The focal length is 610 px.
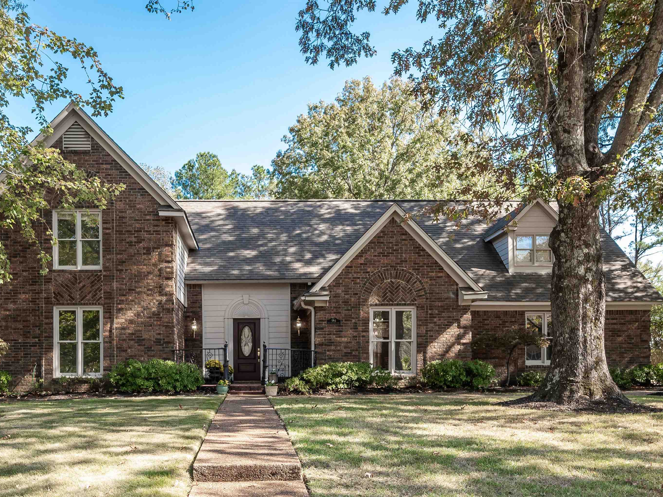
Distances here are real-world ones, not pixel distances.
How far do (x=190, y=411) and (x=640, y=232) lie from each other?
144ft

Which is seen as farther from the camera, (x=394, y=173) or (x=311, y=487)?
(x=394, y=173)

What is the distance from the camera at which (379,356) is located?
1926cm

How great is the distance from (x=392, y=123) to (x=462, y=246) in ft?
60.7

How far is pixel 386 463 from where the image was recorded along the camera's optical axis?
7.64m

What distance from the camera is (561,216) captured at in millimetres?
13857

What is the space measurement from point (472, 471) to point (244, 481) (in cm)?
270

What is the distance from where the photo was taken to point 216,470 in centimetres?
713

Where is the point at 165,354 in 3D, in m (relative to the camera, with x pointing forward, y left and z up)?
(18.24, 5.00, -3.20)

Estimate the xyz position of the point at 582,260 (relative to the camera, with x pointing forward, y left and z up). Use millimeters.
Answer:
(13432, -5507, -274)

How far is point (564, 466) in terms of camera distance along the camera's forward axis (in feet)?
25.0

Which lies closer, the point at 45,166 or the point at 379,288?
the point at 45,166

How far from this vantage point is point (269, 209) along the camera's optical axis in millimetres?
25356

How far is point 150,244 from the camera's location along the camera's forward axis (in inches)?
726

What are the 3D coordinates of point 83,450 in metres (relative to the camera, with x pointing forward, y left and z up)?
(8.40, 3.44, -2.80)

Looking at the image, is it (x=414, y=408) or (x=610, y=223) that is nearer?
(x=414, y=408)

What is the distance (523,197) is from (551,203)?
11.0 meters

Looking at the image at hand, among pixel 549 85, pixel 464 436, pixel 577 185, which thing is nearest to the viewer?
pixel 464 436

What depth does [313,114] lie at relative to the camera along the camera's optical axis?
40674 mm

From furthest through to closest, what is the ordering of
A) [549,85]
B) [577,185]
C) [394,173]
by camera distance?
[394,173]
[549,85]
[577,185]

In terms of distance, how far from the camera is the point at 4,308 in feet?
59.2

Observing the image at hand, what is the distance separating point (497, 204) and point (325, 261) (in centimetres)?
877

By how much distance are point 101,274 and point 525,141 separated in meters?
12.6
